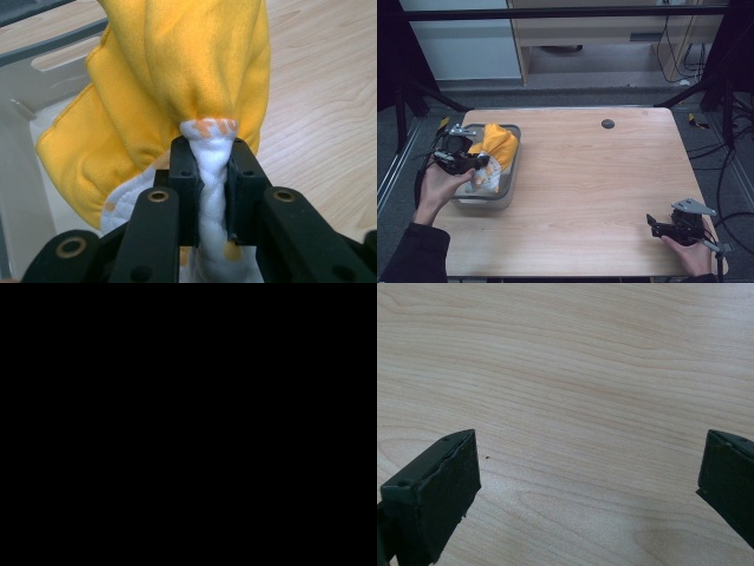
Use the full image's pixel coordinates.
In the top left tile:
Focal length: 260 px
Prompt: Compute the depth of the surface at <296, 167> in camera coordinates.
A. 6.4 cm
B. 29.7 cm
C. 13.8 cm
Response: B

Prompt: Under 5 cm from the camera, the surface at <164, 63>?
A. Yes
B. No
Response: B

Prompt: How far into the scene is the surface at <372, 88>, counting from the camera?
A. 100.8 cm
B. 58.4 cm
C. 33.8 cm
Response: C

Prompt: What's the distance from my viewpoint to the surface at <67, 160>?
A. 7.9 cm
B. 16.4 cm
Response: B

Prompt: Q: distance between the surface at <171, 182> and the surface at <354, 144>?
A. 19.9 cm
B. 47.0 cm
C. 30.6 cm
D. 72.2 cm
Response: C

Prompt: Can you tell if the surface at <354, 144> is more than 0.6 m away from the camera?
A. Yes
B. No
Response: B

